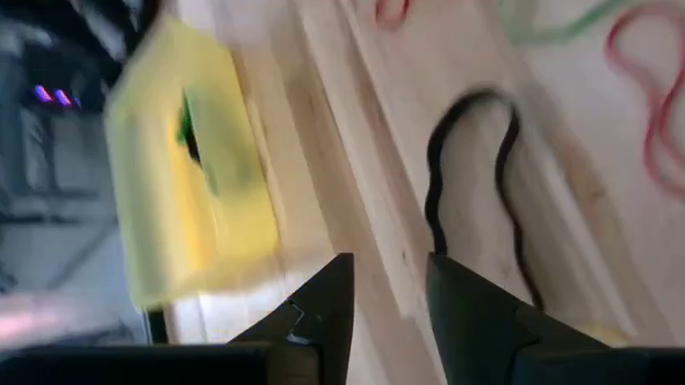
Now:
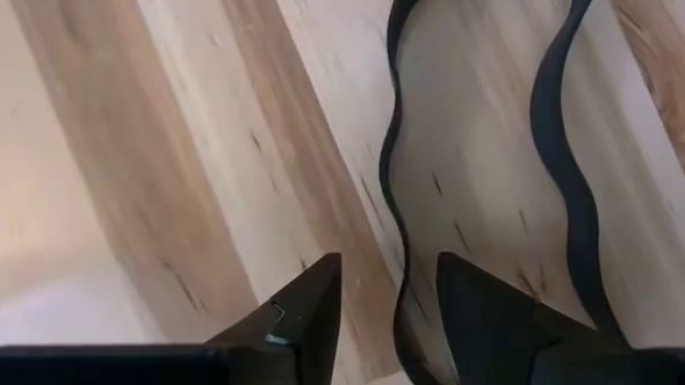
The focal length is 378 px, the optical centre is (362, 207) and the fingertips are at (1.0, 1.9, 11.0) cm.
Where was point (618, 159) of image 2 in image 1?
[545, 204]
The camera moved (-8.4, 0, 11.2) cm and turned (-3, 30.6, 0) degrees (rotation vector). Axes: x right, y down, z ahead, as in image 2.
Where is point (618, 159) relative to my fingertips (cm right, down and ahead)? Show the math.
Same point in image 1: (545, 204)
Lens distortion: small
Without the rotation = (545, 204) rotated by (3, -30.6, 0) degrees = (331, 185)
Parallax in x = 331 − 618 = -287 px
Pixels from centre = 331 − 362 = -31 px
Depth = (focal length × move right − pixels from centre × move ahead) / parallax = (378 × (-8.4) − (-31) × 11.2) / (-287) = (-3175.2 − (-347.2)) / (-287) = -2828 / (-287) = 9.9 cm
Right of the camera = (x − centre x) × depth / focal length = (618 − 362) × 9.9 / 378 = 6.7 cm
Down from the camera = (y − centre y) × depth / focal length = (159 − 207) × 9.9 / 378 = -1.3 cm
Offset = (right, down, depth) − fingertips = (6.7, -1.3, 9.9) − (1.0, 1.9, 11.0) = (5.7, -3.2, -1.1) cm
Is that point where the fingertips would close? no
